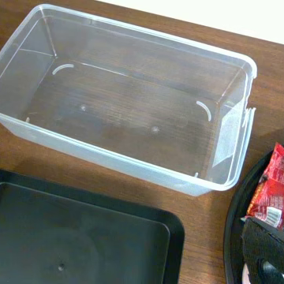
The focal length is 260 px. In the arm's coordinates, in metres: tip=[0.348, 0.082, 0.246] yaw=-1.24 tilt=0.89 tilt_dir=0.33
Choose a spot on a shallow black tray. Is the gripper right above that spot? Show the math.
Shallow black tray: pixel (72, 229)
Going straight down, the gripper lands at: (119, 252)
Error right in the picture: about -0.061 m
Error up in the picture: about 0.026 m
Picture right, in the arm's axes = (cos(yaw), sin(yaw)) = (cos(-1.24), sin(-1.24)) = (0.325, -0.946)
Picture up, in the arm's axes = (-sin(yaw), cos(yaw)) = (0.946, 0.325)
Move = error right * picture right + error up * picture up = -0.061 * (0.325, -0.946) + 0.026 * (0.946, 0.325) = (0.005, 0.066) m
Goal = tip + move = (0.348, 0.082) + (0.005, 0.066) = (0.353, 0.148) m
Length of the move = sqrt(0.005^2 + 0.066^2) = 0.066 m
Lined up (within 0.02 m)? 0.066 >= 0.02, so no
